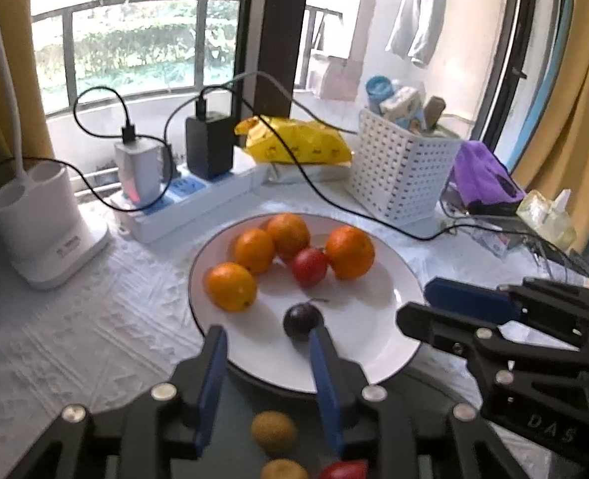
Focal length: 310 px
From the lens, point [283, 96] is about 40.7 cm away.
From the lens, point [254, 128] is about 37.4 cm away.
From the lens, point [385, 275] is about 25.9 cm away.
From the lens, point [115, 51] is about 122.9 cm away.
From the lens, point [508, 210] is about 39.8 cm away.
